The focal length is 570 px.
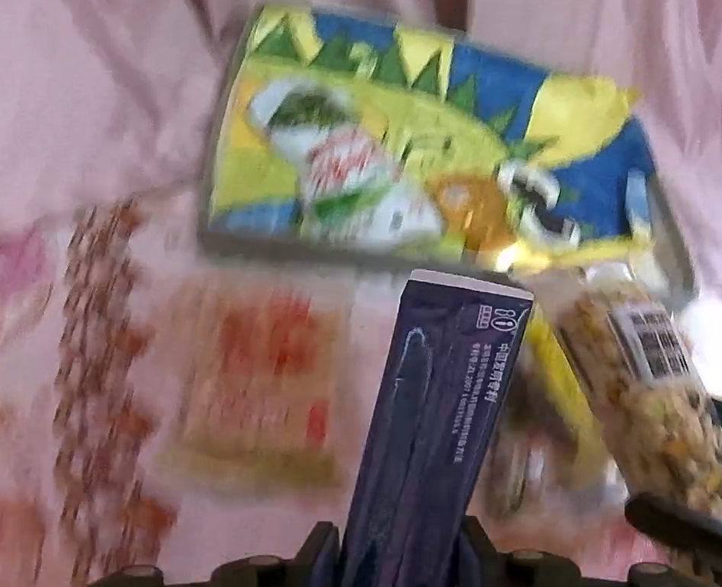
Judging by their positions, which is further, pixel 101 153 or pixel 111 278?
pixel 101 153

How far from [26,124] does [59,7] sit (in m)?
0.101

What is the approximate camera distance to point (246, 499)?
222mm

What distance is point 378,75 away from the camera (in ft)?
1.496

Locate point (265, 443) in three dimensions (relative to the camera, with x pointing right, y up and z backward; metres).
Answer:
(-0.041, -0.063, -0.235)

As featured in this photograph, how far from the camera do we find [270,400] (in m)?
0.245

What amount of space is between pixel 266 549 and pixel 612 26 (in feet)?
1.707

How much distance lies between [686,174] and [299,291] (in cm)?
43.0

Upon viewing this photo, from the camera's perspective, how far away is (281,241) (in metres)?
0.322

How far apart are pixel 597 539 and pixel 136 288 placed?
27.5 centimetres

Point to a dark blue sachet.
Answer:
(430, 469)

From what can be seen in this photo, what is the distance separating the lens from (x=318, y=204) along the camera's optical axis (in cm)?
36.1

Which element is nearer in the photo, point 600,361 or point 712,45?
point 600,361

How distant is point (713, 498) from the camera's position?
15.5cm

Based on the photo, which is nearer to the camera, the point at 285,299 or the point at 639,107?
the point at 285,299

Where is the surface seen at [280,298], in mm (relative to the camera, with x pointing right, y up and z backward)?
(-40, -2, -286)

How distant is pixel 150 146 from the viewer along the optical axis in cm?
38.8

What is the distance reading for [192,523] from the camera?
0.209m
